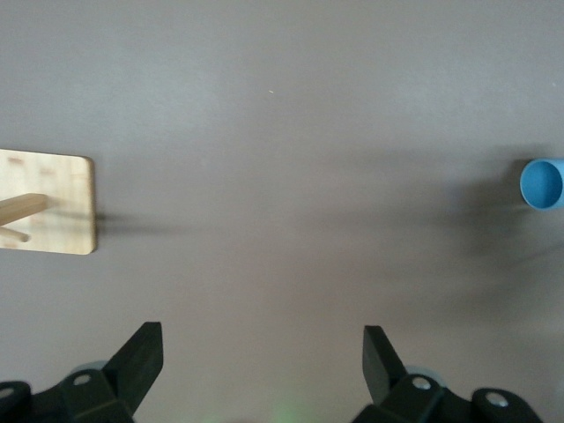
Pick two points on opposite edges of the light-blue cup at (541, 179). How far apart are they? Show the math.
Actual size ≈ 7.8 cm
Opposite edges: (541, 159), (541, 209)
Size in pixels = 209 - 159 = 50 px
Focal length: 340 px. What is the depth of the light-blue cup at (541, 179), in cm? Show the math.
Distance = focal length · actual size / size in pixels = 340 · 7.8 / 50 = 53.0 cm
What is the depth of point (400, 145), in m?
0.536
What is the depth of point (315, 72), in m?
0.505
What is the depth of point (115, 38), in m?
0.486
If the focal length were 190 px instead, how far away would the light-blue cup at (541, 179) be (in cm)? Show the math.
Distance = focal length · actual size / size in pixels = 190 · 7.8 / 50 = 29.6 cm
